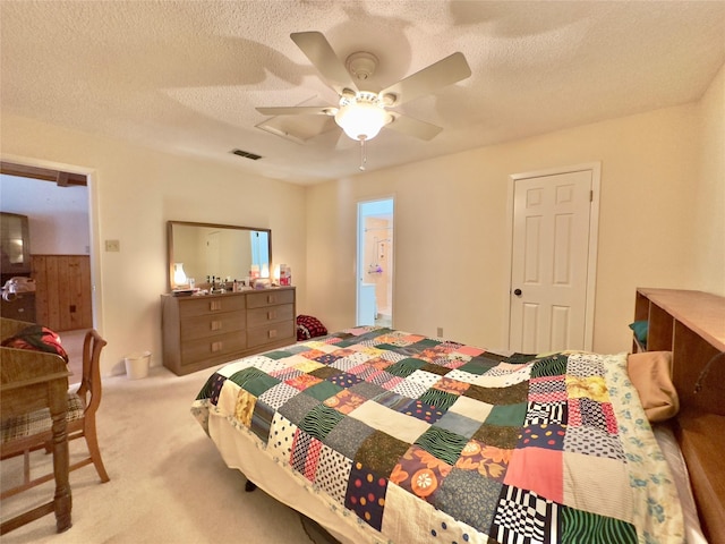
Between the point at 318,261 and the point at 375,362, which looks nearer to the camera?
the point at 375,362

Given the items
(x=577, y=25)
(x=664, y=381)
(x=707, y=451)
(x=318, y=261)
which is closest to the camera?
(x=707, y=451)

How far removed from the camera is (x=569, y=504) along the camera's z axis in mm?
744

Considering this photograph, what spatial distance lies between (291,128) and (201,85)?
0.62m

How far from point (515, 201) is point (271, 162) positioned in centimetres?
279

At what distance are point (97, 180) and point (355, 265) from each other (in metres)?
2.95

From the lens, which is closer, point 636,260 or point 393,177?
point 636,260

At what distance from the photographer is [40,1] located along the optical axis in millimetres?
1316

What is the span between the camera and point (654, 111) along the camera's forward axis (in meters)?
2.26

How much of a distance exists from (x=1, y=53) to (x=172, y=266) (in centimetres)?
211

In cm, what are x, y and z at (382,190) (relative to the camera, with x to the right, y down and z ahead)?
(26, -107, 389)

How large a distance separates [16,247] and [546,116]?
711cm

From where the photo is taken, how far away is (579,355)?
1526mm

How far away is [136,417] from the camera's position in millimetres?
2283

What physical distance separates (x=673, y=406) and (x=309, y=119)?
2.29 m

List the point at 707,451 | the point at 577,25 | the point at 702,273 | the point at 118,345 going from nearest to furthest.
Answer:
the point at 707,451
the point at 577,25
the point at 702,273
the point at 118,345

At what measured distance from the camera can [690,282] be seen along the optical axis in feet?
6.97

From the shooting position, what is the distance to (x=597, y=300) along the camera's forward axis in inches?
101

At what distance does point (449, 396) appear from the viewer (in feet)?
4.39

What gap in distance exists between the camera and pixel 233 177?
153 inches

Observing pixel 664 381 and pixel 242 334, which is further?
pixel 242 334

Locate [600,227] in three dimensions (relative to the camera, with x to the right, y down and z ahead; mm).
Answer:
(2043, -383, 2520)

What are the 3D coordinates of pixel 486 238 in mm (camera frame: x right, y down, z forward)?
(1304, -351, 3092)
